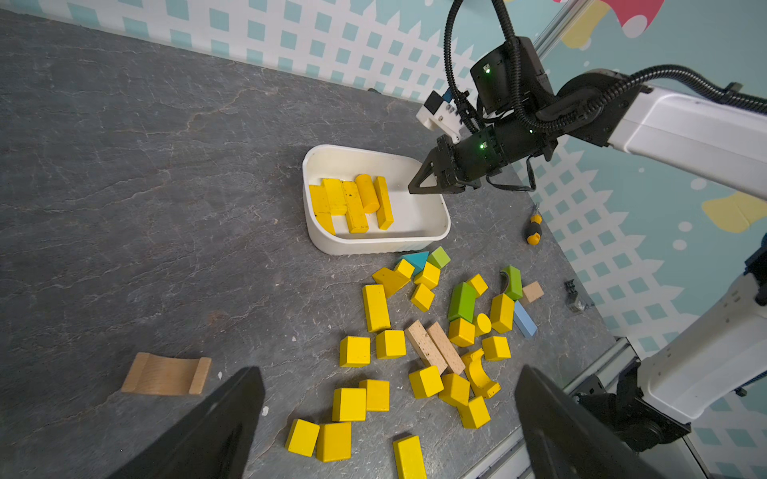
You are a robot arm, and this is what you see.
Is the tan arch block at (165, 374) leftwards compared to the claw?
yes
Which way must you shift to be aligned with the green block at (461, 300): left or right?
right
Moving forward 70 centimetres along where it's aimed, does the hand stay short of the green block at (461, 300)?
no
